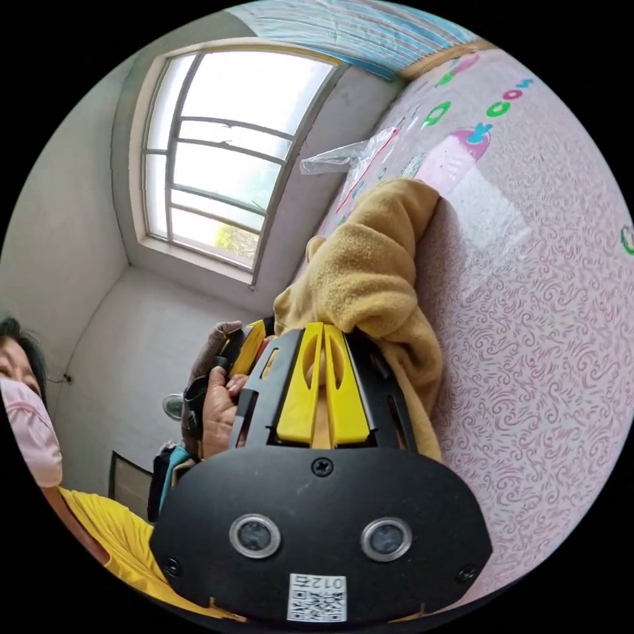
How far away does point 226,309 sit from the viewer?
2.511 m

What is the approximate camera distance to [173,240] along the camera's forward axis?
6.376 ft

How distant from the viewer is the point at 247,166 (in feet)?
4.293

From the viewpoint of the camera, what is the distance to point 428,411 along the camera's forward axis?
4.02 inches

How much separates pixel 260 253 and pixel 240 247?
1.621ft

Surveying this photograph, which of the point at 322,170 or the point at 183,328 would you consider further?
the point at 183,328

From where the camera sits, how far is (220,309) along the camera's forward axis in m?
2.462

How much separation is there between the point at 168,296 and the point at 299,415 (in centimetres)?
298.1

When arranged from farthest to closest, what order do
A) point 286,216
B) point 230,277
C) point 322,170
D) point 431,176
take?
point 230,277, point 286,216, point 322,170, point 431,176

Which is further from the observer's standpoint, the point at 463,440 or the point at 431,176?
the point at 431,176

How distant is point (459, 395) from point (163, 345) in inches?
105.88

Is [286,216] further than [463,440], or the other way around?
[286,216]

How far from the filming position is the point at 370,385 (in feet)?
0.248

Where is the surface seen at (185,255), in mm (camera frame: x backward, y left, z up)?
(-2005, 1761, 895)

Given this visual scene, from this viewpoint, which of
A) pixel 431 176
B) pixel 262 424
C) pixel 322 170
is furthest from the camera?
pixel 322 170

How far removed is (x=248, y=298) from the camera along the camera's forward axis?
2469 millimetres

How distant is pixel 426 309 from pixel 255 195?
207.1cm

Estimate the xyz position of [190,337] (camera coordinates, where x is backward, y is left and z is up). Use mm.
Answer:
(-2065, 1642, -199)

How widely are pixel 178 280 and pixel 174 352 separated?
3.570 ft

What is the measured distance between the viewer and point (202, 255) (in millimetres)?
2132

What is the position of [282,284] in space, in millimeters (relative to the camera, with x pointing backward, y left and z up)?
(-2231, 420, 462)

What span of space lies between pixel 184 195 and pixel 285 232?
1362 mm

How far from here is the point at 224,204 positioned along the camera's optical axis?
1.659 metres
